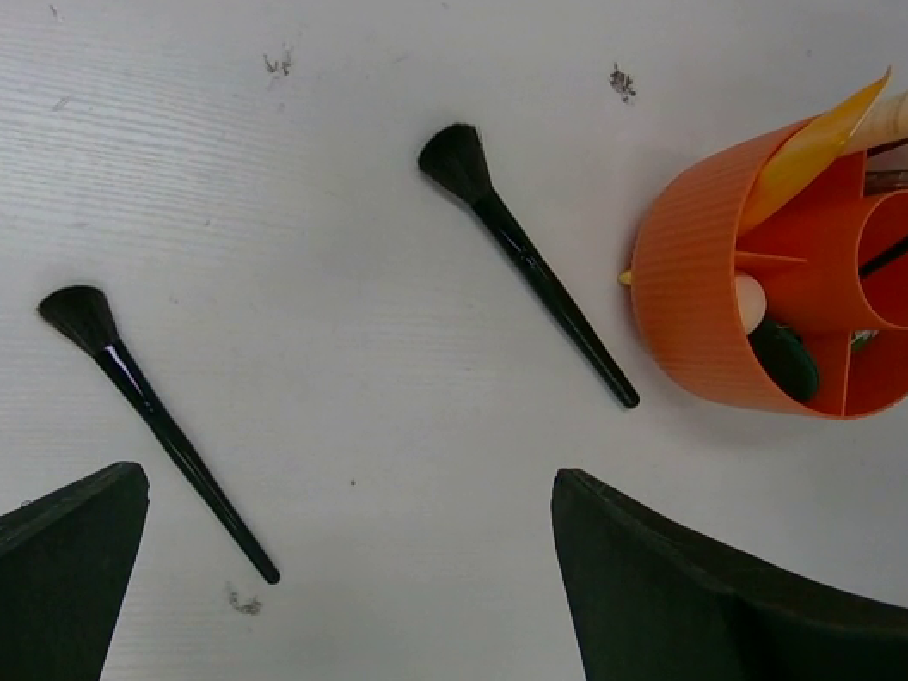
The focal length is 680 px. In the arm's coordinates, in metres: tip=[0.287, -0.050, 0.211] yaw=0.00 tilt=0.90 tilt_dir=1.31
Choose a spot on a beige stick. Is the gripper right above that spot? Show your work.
Beige stick: at (901, 109)
Where the gripper would land: (240, 425)
Offset right in the image ≈ 0.255 m
Offset up in the image ≈ 0.135 m
Image right, in the arm's axes = (cos(yaw), sin(yaw)) = (cos(0.00), sin(0.00)) = (1.000, 0.000)
Image up, in the arm's axes = (-sin(yaw), cos(yaw)) = (0.000, 1.000)
Move = offset right × image right + offset up × image up = 0.255 × (1.000, 0.000) + 0.135 × (0.000, 1.000) = (0.255, 0.135) m
Goal = tip + move = (0.287, -0.050) + (0.255, 0.135) = (0.542, 0.085) m
Distance to move = √(0.255² + 0.135²) = 0.289 m
Lined up (within 0.02 m)? 0.289 ≥ 0.02, so no
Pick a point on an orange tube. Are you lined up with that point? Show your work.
Orange tube: at (824, 143)
Where the gripper would land: (240, 425)
Offset right in the image ≈ 0.220 m
Offset up in the image ≈ 0.120 m
Image right, in the arm's axes = (cos(yaw), sin(yaw)) = (cos(0.00), sin(0.00)) = (1.000, 0.000)
Image up, in the arm's axes = (-sin(yaw), cos(yaw)) = (0.000, 1.000)
Move = offset right × image right + offset up × image up = 0.220 × (1.000, 0.000) + 0.120 × (0.000, 1.000) = (0.220, 0.120) m
Goal = tip + move = (0.287, -0.050) + (0.220, 0.120) = (0.507, 0.070) m
Distance to move = √(0.220² + 0.120²) = 0.251 m
Lined up (within 0.02 m)? 0.251 ≥ 0.02, so no
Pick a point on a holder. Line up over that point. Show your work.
Holder: at (704, 289)
Where the gripper would land: (240, 425)
Offset right in the image ≈ 0.204 m
Offset up in the image ≈ 0.065 m
Image right, in the arm's axes = (cos(yaw), sin(yaw)) = (cos(0.00), sin(0.00)) = (1.000, 0.000)
Image up, in the arm's axes = (-sin(yaw), cos(yaw)) = (0.000, 1.000)
Move = offset right × image right + offset up × image up = 0.204 × (1.000, 0.000) + 0.065 × (0.000, 1.000) = (0.204, 0.065) m
Goal = tip + move = (0.287, -0.050) + (0.204, 0.065) = (0.491, 0.015) m
Distance to move = √(0.204² + 0.065²) = 0.214 m
Already lined up (within 0.02 m)? 0.214 ≥ 0.02, so no
